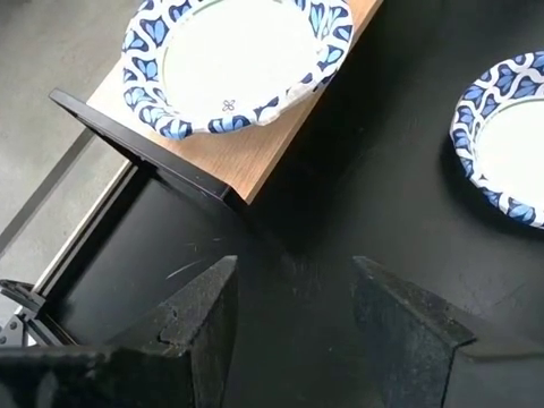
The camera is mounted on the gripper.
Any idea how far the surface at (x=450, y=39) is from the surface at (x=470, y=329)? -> roughly 48.0 centimeters
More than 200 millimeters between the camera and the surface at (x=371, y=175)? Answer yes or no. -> Yes.
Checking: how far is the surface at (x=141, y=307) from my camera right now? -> Somewhere near 42.4 centimeters.
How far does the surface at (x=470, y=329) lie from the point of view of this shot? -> Depth: 6.5 centimeters.
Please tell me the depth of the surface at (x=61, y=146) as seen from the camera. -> Roughly 170.1 centimeters.
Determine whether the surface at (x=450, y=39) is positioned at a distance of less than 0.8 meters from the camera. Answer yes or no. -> Yes.
